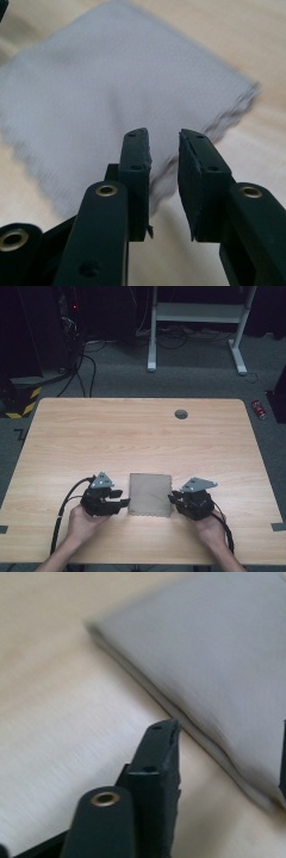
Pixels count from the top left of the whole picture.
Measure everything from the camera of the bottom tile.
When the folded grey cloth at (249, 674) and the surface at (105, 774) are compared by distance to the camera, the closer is the surface at (105, 774).
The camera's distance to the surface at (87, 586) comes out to 18.5 centimeters.
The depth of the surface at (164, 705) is 14.7 centimeters.
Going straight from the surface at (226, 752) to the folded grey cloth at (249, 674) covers 4.6 centimeters.
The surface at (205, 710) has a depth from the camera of 14.6 centimeters.
